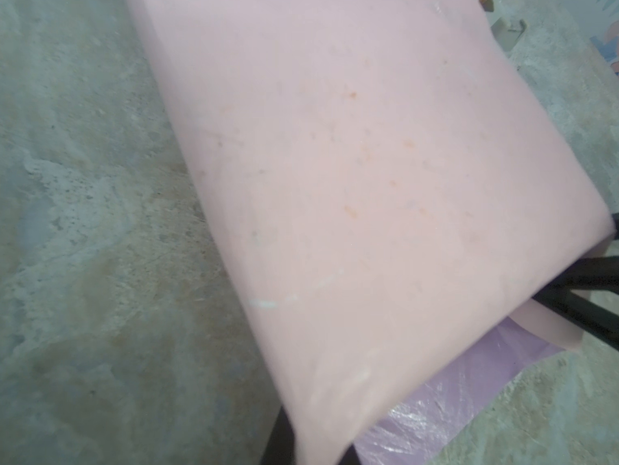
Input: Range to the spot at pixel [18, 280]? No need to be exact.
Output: 104 millimetres
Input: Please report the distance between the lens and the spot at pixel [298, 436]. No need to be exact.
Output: 70 millimetres
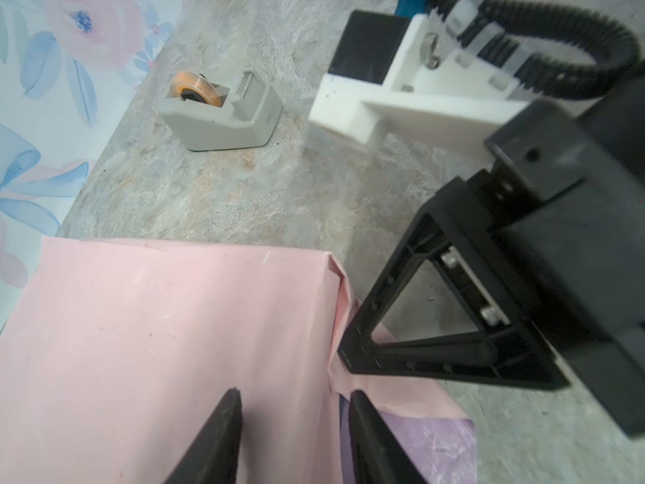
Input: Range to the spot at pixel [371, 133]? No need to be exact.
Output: 123 millimetres
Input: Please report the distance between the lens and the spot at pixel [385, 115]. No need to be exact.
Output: 119 millimetres
